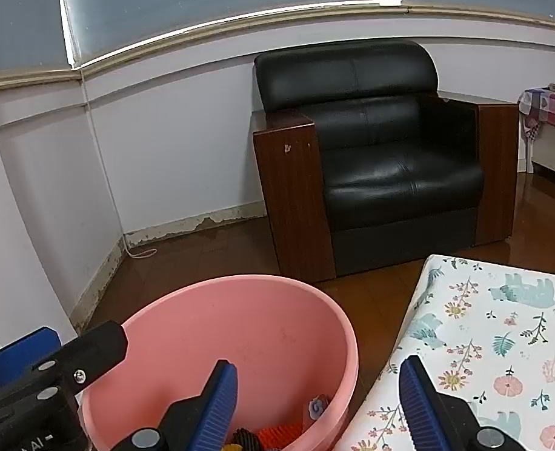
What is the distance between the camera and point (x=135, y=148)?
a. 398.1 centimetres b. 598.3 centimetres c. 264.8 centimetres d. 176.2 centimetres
d
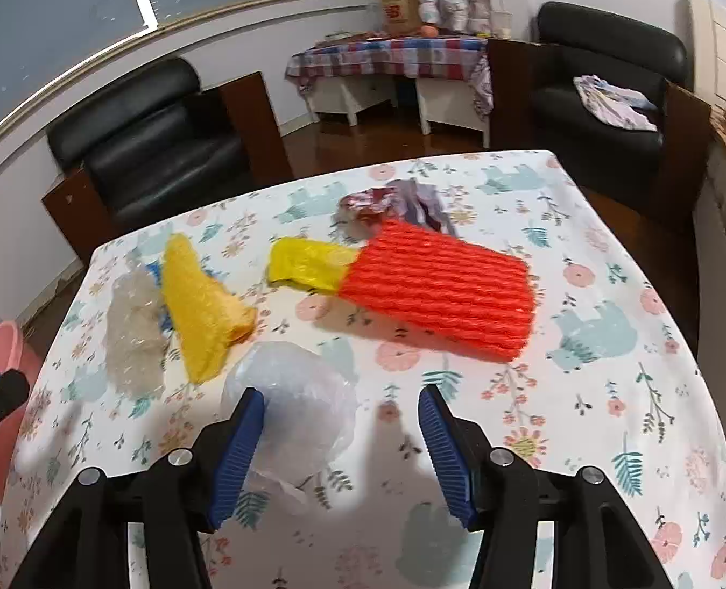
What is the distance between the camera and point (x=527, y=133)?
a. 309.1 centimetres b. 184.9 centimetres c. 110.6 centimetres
c
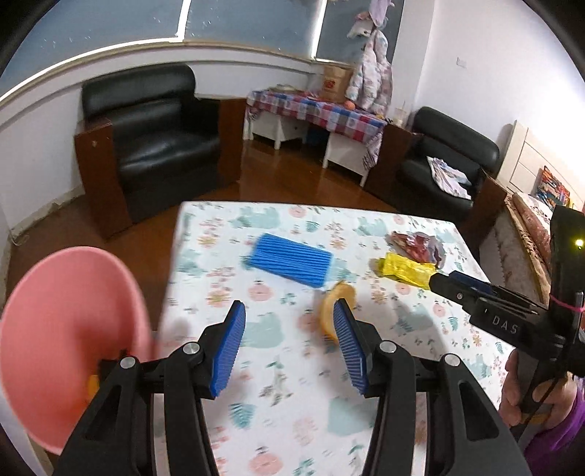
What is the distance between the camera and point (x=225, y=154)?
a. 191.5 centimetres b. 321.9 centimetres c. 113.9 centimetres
c
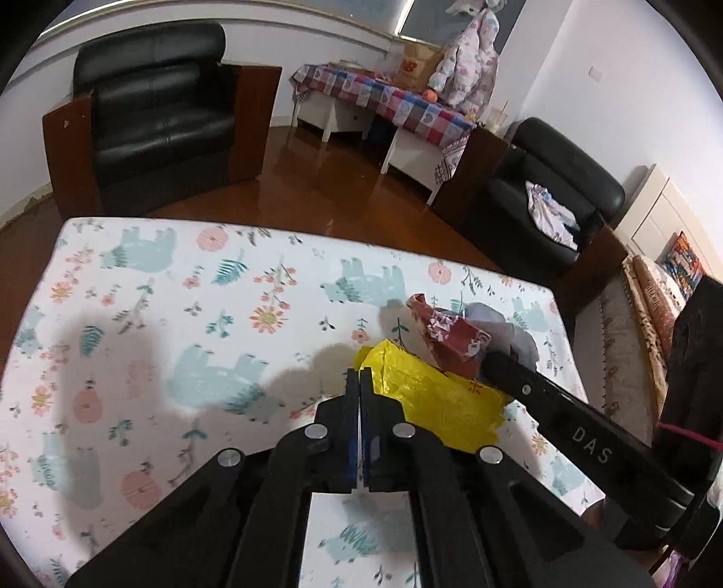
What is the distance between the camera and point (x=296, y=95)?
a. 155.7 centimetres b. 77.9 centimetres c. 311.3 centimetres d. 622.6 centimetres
a
